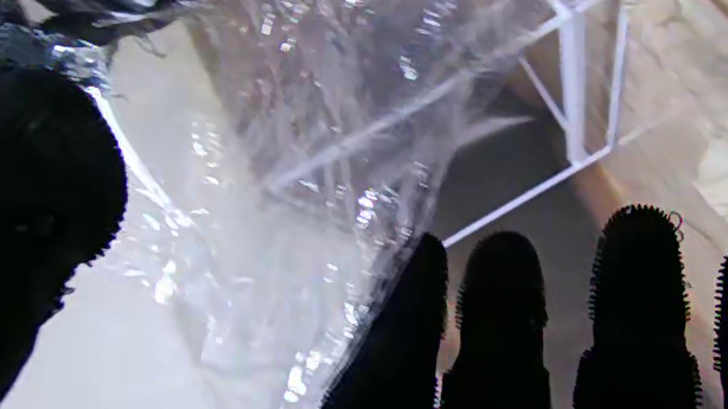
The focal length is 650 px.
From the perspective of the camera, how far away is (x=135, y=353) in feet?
2.070

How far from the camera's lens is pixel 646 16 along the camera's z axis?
9.63 inches

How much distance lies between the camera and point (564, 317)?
1.711ft

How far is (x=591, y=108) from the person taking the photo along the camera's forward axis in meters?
0.446

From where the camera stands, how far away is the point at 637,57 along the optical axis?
29.4cm

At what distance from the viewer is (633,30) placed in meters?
0.276

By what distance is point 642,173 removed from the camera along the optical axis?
0.428 m

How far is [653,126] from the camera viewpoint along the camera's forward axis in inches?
13.11

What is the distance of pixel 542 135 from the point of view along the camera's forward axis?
60.5 centimetres
